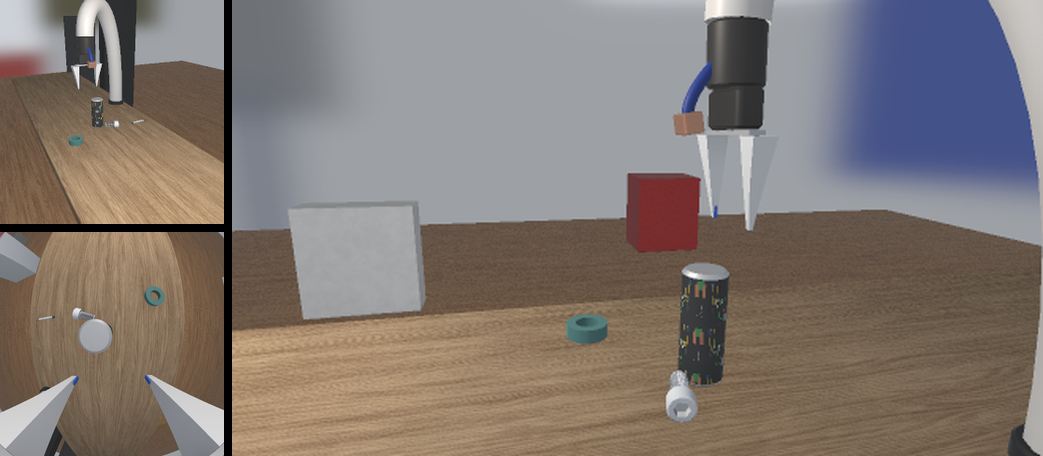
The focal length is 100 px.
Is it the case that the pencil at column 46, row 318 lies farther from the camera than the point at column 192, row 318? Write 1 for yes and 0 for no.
0
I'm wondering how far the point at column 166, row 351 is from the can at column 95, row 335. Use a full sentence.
A string stretched from the can at column 95, row 335 to the point at column 166, row 351 would measure 24.4 cm.
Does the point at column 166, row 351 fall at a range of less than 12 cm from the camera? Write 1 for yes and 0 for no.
0
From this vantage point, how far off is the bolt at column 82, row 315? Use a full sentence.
The z-distance from the camera to the bolt at column 82, row 315 is 24.7 cm.
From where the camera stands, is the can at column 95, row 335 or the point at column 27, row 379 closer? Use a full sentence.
When the can at column 95, row 335 and the point at column 27, row 379 are compared by distance to the camera, the closer is the can at column 95, row 335.
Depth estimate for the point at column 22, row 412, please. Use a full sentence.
The distance from the camera to the point at column 22, row 412 comes out to 3.1 cm.
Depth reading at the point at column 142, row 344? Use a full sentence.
The range from the camera to the point at column 142, row 344 is 28.2 cm.
